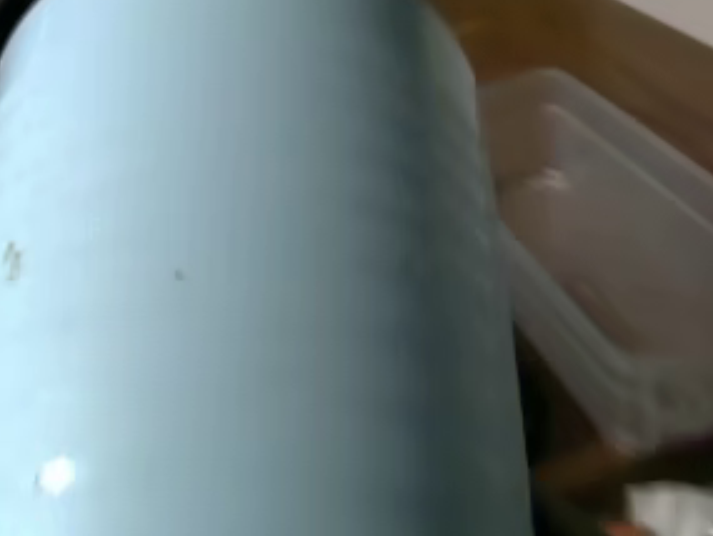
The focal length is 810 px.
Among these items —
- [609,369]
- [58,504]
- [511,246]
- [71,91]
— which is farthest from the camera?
[511,246]

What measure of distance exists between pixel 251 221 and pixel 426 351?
0.069ft

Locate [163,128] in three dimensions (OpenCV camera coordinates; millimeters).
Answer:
(-20, -14, 81)

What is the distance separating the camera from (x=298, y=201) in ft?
0.264

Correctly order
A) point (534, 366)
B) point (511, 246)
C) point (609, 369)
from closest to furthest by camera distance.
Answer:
point (609, 369), point (511, 246), point (534, 366)

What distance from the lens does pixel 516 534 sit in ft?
0.276

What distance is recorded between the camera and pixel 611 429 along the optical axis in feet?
1.735

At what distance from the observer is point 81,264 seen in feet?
0.247

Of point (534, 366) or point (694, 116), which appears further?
point (694, 116)

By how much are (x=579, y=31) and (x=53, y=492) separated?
0.964 metres

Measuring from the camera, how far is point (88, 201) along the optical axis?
0.078 metres

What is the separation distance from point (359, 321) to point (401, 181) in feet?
0.061

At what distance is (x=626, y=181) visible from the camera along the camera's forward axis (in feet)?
2.128

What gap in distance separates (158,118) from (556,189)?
67.8cm

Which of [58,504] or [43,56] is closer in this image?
[58,504]

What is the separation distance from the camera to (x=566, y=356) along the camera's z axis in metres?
0.542

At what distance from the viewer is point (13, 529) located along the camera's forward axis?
0.215 feet

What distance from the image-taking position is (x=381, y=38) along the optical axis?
97 mm

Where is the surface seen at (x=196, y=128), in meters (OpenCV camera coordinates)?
(-0.016, -0.014, 0.082)

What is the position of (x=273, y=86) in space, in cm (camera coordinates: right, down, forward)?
(-0.9, -1.9, 8.6)

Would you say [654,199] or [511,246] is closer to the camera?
[511,246]

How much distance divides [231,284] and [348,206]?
0.051ft
